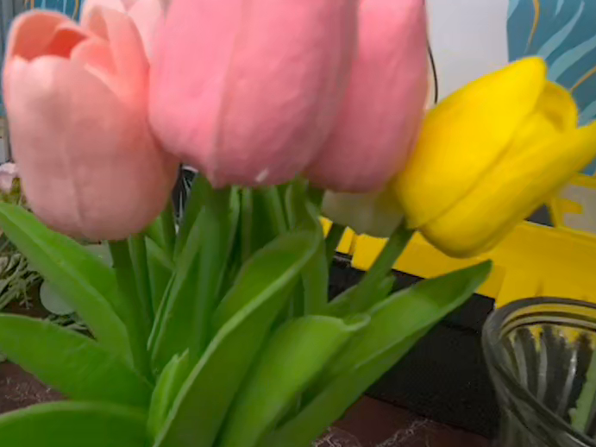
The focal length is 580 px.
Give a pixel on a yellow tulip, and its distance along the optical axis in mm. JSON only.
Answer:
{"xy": [495, 150], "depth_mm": 140}

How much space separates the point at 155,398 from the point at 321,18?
105 mm

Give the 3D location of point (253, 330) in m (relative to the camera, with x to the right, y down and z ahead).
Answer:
(-0.011, 0.023, 0.131)

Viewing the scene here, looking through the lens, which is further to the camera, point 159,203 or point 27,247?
point 27,247

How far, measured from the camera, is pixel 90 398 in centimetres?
14.4

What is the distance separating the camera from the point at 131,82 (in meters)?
0.10

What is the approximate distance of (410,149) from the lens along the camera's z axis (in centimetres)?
14.0

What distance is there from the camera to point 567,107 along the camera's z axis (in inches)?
5.84

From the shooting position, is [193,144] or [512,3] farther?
[512,3]

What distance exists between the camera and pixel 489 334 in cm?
24.7

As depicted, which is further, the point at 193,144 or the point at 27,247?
the point at 27,247

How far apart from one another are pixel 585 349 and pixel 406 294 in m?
0.14

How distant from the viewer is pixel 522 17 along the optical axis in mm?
567

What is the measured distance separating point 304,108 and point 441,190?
62mm

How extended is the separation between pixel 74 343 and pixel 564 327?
0.712ft

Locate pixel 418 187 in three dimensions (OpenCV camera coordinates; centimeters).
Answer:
(2.7, -0.8, 14.8)

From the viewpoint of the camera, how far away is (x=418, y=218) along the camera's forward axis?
14.9 centimetres

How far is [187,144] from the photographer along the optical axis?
0.316 ft
